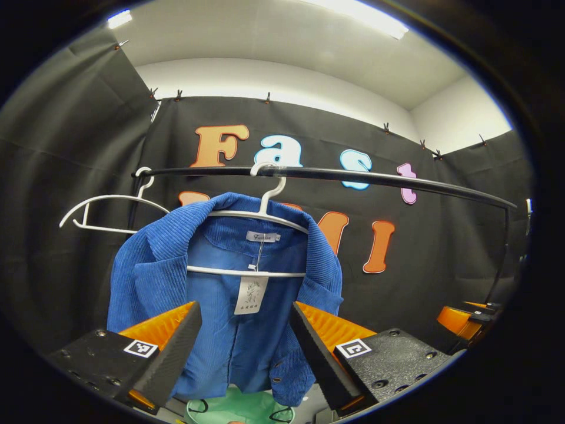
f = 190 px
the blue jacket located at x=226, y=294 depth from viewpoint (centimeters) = 25.3
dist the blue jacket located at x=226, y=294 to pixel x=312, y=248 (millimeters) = 153
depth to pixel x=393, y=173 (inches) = 31.9
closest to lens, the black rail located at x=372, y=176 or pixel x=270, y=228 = black rail located at x=372, y=176
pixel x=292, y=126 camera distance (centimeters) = 92.1
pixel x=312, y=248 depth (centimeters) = 26.9
